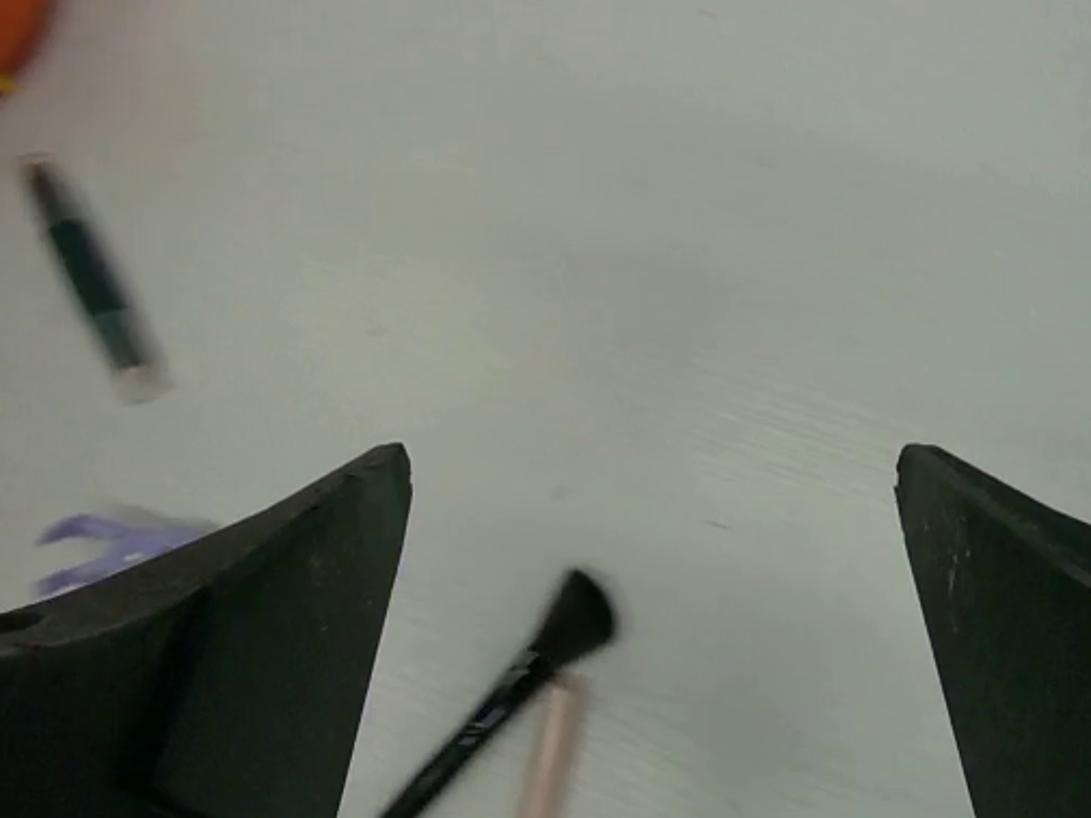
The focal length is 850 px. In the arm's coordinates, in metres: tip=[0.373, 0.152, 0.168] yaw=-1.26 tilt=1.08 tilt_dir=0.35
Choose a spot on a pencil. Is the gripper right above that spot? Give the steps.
Pencil: pixel (74, 242)
Going straight down, the gripper lands at: (694, 507)
Error right in the picture: about -0.263 m
Error up in the picture: about 0.115 m
Picture right, in the arm's axes = (cos(yaw), sin(yaw)) = (cos(-1.26), sin(-1.26)) = (0.306, -0.952)
Picture up, in the arm's axes = (-sin(yaw), cos(yaw)) = (0.952, 0.306)
Move = error right * picture right + error up * picture up = -0.263 * (0.306, -0.952) + 0.115 * (0.952, 0.306) = (0.029, 0.286) m
Target = tip + move = (0.373, 0.152) + (0.029, 0.286) = (0.402, 0.438) m
Distance to move = sqrt(0.029^2 + 0.286^2) = 0.287 m
Lined up (within 0.02 m)? 0.287 >= 0.02, so no
